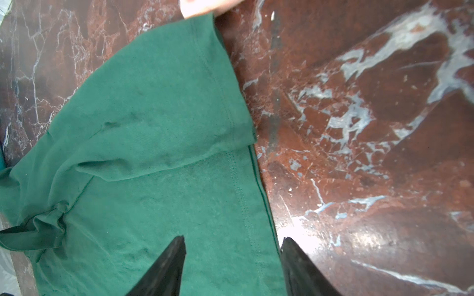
Give the along-axis distance from the fingertip plane to the cloth near (139,171). Give it in cm.
=> That'd be 10.5 centimetres.
How far left or right of the fingertips is the cloth near (139,171) in cm?
=> Something like 10.6 centimetres left.
